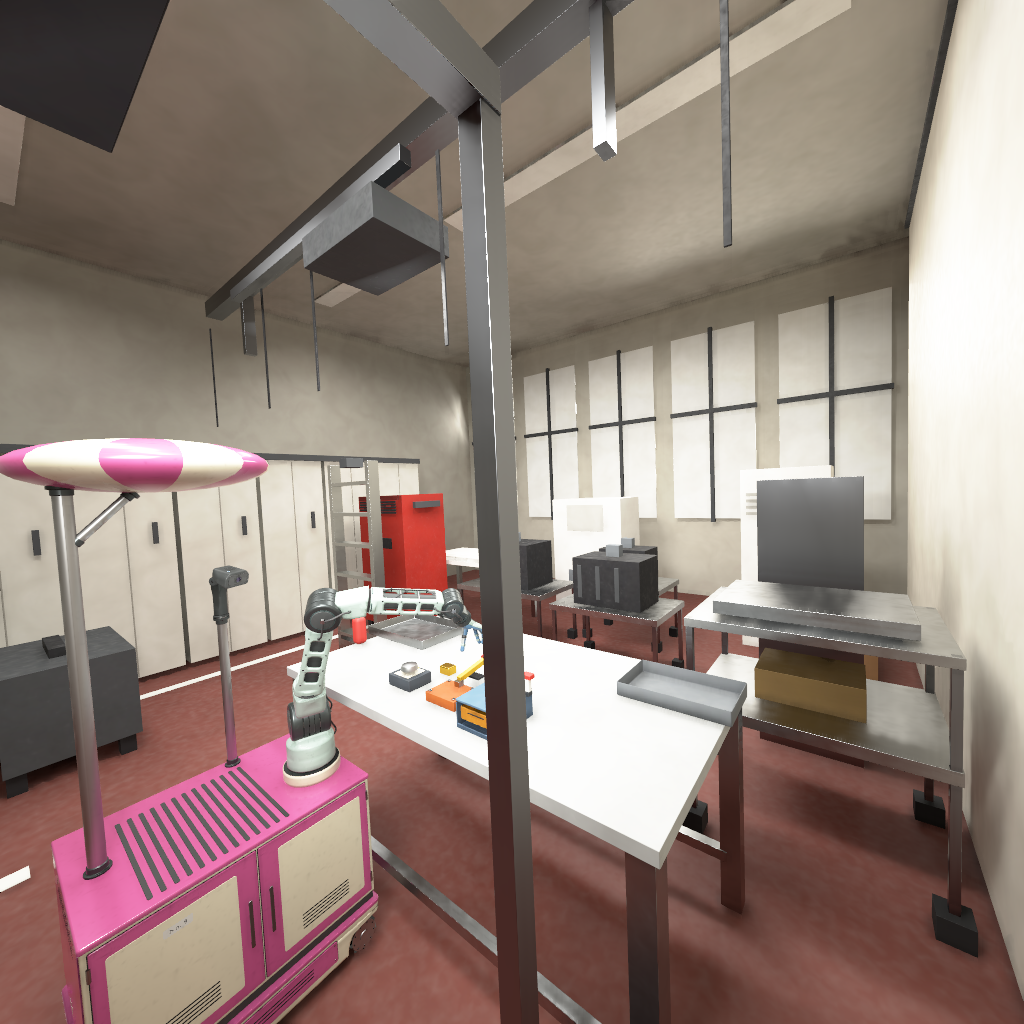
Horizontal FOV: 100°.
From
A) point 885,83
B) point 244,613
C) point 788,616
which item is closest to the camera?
point 788,616

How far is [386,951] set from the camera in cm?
151.6

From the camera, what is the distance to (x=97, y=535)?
3.67 metres

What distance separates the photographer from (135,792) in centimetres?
241.4

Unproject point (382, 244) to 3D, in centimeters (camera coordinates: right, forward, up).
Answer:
(-69.5, 230.4, 143.5)

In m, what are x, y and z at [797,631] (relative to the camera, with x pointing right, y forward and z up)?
(1.148, 1.726, -0.480)

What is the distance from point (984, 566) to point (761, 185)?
3595 millimetres

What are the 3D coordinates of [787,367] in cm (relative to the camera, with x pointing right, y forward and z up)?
(334.9, 521.9, 175.6)

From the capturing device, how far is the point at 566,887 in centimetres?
172.9

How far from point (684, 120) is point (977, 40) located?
1.59m

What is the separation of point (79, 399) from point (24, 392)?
367mm

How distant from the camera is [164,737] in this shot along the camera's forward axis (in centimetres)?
297.0

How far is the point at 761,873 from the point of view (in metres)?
1.75

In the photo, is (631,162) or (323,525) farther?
(323,525)

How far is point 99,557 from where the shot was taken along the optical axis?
368.5 cm

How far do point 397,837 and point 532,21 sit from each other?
3.70 m

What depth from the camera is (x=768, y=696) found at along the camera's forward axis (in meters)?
1.95

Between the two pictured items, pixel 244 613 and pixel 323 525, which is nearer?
pixel 244 613

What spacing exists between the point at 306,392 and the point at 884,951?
23.103 feet

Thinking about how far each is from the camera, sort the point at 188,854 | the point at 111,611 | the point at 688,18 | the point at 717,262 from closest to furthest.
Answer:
the point at 188,854, the point at 688,18, the point at 111,611, the point at 717,262

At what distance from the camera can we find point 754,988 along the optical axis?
1.36 meters

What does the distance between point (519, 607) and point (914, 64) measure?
425.1 centimetres

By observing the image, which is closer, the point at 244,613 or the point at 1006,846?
the point at 1006,846
